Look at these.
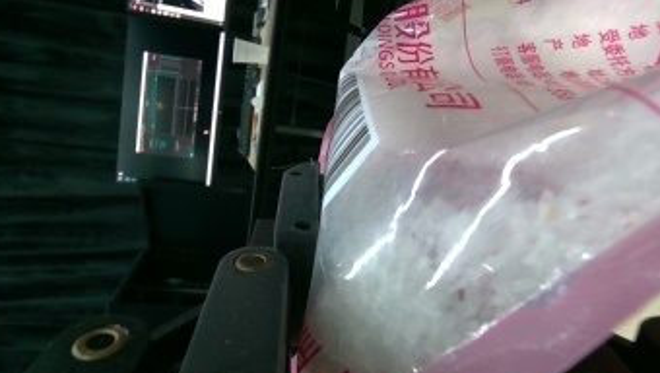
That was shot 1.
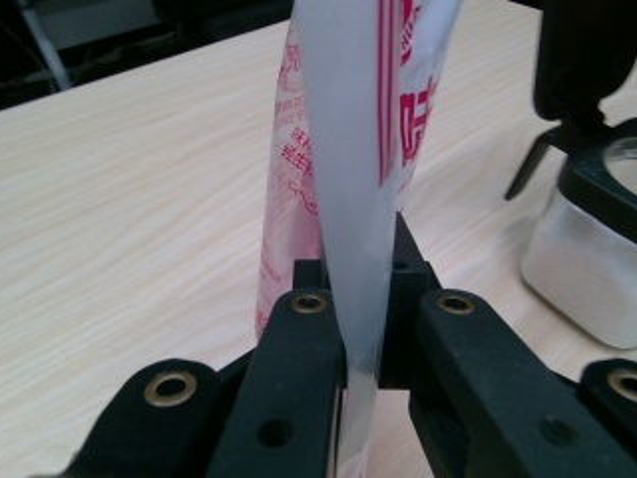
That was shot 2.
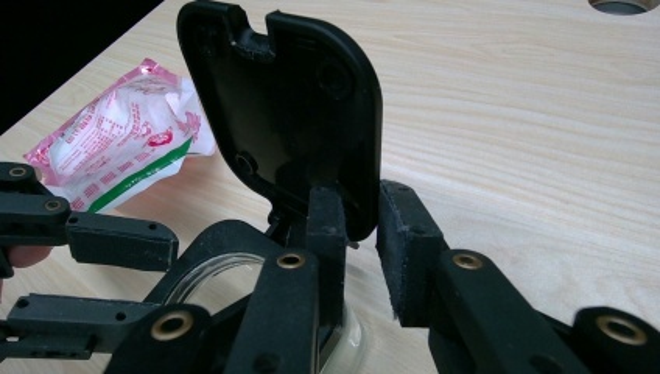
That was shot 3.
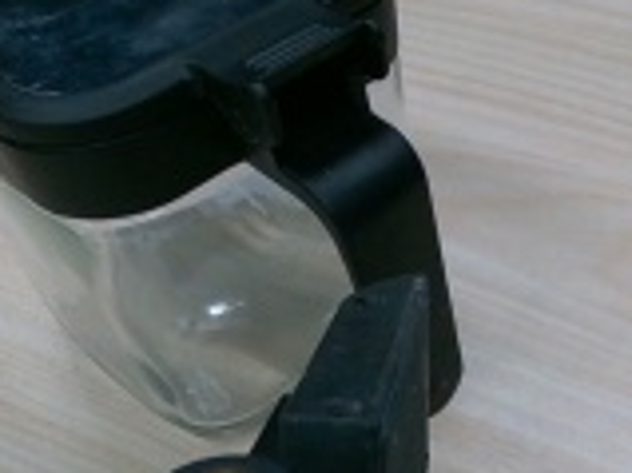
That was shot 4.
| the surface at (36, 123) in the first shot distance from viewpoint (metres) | 1.74 |
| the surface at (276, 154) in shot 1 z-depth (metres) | 1.74 |
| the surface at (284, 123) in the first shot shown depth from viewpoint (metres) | 1.72 |
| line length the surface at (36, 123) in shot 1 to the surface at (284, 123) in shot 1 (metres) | 1.05 |
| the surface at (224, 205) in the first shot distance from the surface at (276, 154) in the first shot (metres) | 0.31 |
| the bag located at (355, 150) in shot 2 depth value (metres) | 0.05 |
